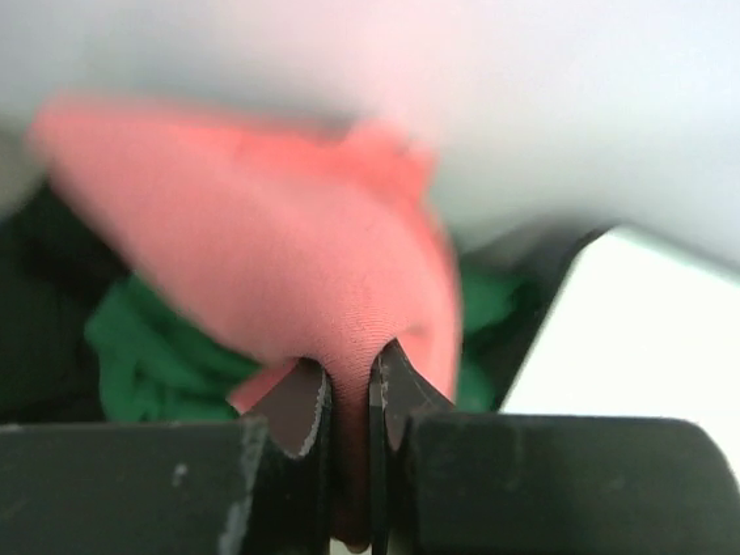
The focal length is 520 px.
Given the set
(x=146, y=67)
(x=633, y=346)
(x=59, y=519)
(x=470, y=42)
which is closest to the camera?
(x=59, y=519)

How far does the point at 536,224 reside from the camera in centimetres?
39.3

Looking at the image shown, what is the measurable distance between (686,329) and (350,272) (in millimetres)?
394

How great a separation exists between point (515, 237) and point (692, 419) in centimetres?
23.8

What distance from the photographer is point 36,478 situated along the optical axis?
3.1 cm

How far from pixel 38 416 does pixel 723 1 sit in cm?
42.3

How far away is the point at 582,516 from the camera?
0.030 m

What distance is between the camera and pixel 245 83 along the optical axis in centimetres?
29.9

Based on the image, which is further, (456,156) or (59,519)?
(456,156)

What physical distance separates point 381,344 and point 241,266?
0.170ft

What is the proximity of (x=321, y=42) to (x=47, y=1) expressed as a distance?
0.478ft

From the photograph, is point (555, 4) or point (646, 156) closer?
point (555, 4)

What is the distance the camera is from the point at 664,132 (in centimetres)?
28.9

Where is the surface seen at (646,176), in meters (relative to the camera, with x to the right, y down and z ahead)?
(0.176, -0.065, 0.325)

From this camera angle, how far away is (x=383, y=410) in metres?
0.085

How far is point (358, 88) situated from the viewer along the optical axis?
0.956 ft

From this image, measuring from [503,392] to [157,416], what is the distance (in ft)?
0.803

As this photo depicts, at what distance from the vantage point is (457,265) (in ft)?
1.511

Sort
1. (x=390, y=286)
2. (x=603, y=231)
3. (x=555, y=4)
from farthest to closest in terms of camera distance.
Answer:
(x=603, y=231)
(x=555, y=4)
(x=390, y=286)

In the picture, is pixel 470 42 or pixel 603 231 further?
pixel 603 231

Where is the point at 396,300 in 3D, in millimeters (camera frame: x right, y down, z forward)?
(7, 6, 136)

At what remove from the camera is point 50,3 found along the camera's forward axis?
10.44 inches

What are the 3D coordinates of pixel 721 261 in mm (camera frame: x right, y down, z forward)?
(278, -13, 404)
